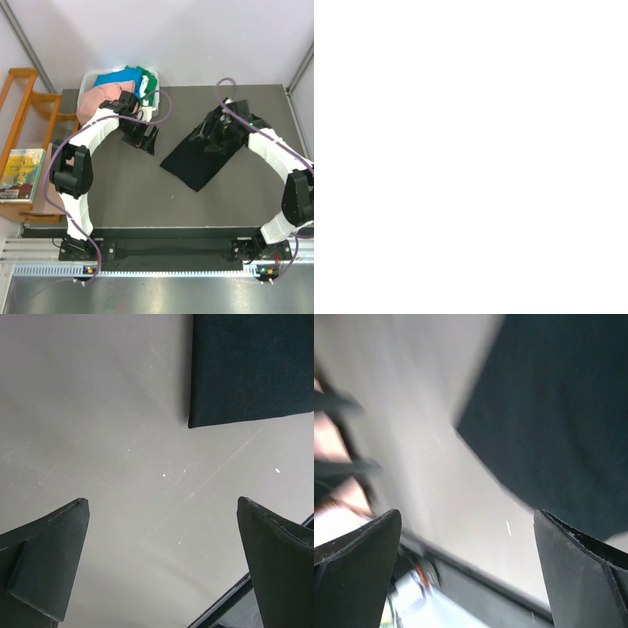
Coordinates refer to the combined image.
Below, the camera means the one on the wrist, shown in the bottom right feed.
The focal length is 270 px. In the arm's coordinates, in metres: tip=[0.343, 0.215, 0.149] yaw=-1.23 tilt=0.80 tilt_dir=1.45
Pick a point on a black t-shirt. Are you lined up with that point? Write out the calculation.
Black t-shirt: at (582, 416)
Spot straight below the gripper: (565, 447)
Gap right in the image ≈ 0.008 m
Gap up in the image ≈ 0.030 m
Image right, in the arm's axes = (cos(yaw), sin(yaw)) = (cos(-1.23), sin(-1.23)) = (0.334, -0.942)
Image up, in the arm's axes = (-sin(yaw), cos(yaw)) = (0.942, 0.334)
Move = gap right · image right + gap up · image up = 0.008 · (0.334, -0.942) + 0.030 · (0.942, 0.334) = (0.031, 0.002) m
New position = tip + move = (0.343, 0.215) + (0.031, 0.002) = (0.374, 0.217) m
Distance to move = √(0.031² + 0.002²) = 0.031 m
Lined up (within 0.02 m)? 0.031 ≥ 0.02, so no
